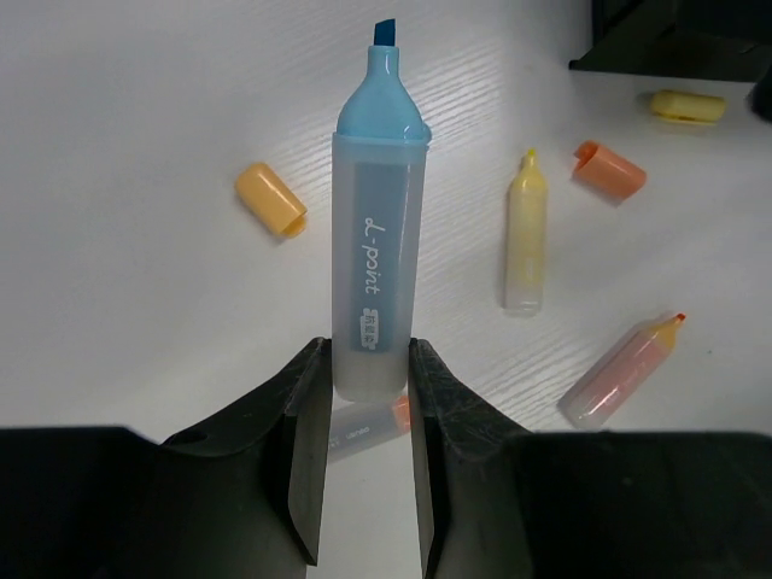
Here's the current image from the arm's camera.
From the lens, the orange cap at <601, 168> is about 29.9 cm away.
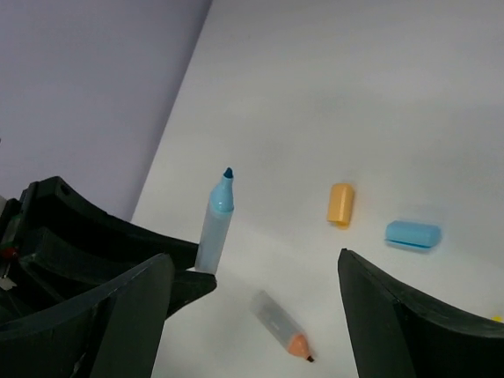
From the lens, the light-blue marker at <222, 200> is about 21.0 cm away.
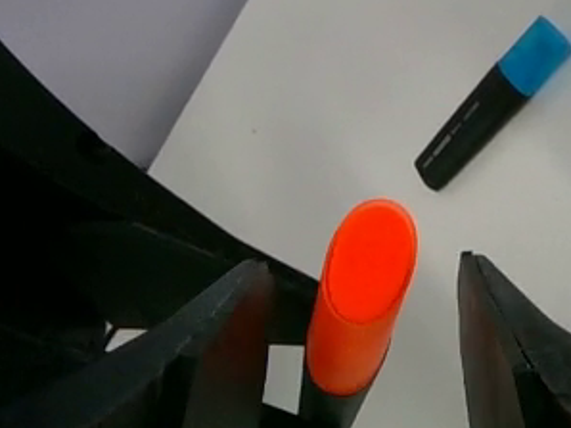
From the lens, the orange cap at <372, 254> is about 13.3 cm away.
